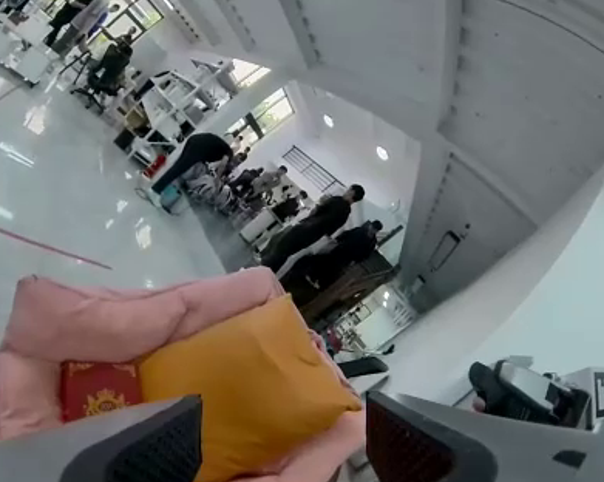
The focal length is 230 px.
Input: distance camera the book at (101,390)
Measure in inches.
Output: 13.1 in
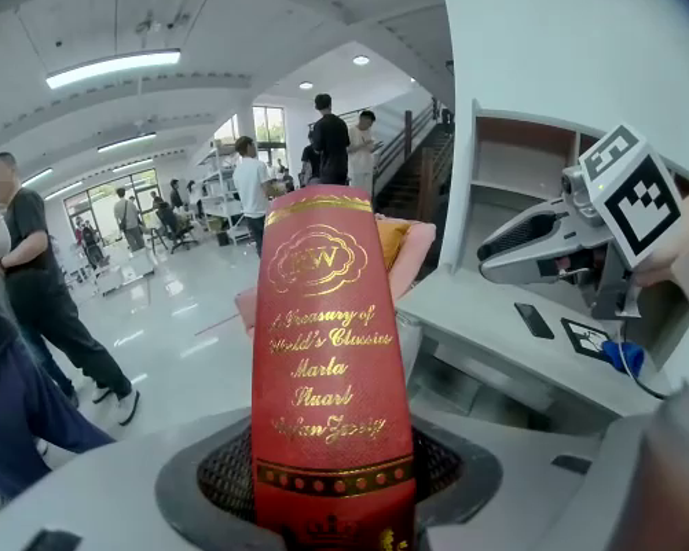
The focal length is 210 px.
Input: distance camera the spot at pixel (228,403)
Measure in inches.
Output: 37.8 in
